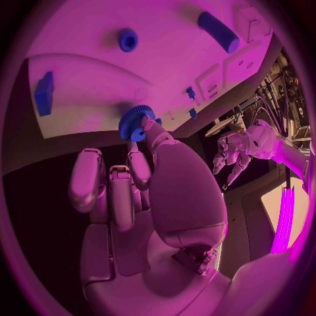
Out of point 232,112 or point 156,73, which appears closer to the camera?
point 156,73

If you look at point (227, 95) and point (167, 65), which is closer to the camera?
point (167, 65)

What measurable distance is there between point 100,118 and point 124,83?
61mm

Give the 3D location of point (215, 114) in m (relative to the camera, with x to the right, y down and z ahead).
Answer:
(0.342, -0.199, 0.413)

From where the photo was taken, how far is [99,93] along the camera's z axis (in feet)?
0.272

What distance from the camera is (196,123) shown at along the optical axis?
0.425 metres

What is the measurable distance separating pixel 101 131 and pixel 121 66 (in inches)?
4.66

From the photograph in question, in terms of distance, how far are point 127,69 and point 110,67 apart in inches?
0.74

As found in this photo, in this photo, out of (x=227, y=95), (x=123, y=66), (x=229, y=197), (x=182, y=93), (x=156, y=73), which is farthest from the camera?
(x=229, y=197)

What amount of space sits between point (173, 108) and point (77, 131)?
0.202 metres

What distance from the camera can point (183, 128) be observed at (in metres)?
0.405

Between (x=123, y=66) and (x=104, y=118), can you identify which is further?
(x=104, y=118)

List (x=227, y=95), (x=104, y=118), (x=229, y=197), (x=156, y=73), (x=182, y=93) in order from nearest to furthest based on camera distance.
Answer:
1. (x=156, y=73)
2. (x=104, y=118)
3. (x=182, y=93)
4. (x=227, y=95)
5. (x=229, y=197)

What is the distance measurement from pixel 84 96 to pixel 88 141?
0.341 feet

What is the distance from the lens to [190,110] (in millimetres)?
242

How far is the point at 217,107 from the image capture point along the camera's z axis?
0.314 m

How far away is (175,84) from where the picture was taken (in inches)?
5.06

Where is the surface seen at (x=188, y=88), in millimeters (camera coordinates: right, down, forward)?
(65, -108, 147)

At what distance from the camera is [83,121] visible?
104mm

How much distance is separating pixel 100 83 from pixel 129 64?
0.038 meters

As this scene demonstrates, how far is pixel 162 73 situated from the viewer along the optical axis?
3.57 inches

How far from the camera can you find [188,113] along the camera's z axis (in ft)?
0.853

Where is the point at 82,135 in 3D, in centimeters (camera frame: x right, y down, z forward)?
(-13.4, -3.2, 12.7)
